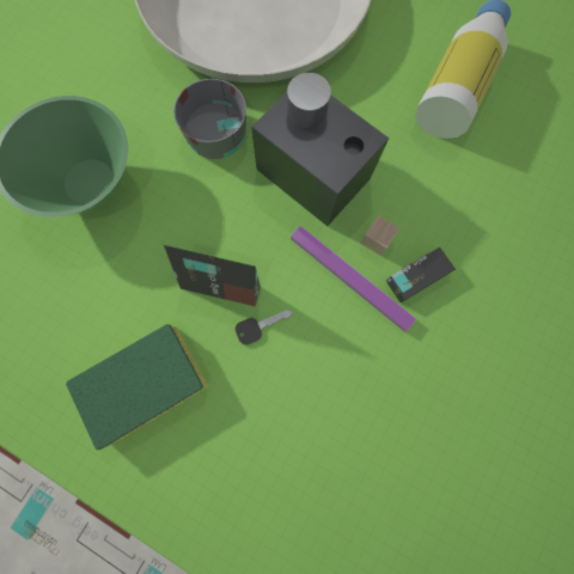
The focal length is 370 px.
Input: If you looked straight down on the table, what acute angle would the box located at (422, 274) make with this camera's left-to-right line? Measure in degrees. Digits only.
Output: 31
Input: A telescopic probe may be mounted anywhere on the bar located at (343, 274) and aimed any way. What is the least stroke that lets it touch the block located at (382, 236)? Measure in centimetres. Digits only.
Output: 2.5
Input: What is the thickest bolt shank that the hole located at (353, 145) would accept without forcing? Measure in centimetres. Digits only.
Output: 1.6
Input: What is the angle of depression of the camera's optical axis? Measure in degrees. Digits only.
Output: 77
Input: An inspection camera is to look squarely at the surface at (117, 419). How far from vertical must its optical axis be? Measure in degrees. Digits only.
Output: 0
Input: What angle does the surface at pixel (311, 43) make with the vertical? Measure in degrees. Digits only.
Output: 89
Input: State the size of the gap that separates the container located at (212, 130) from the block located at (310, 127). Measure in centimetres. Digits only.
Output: 2.4
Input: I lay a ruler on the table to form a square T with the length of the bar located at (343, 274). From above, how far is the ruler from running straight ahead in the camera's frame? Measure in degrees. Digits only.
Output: 41
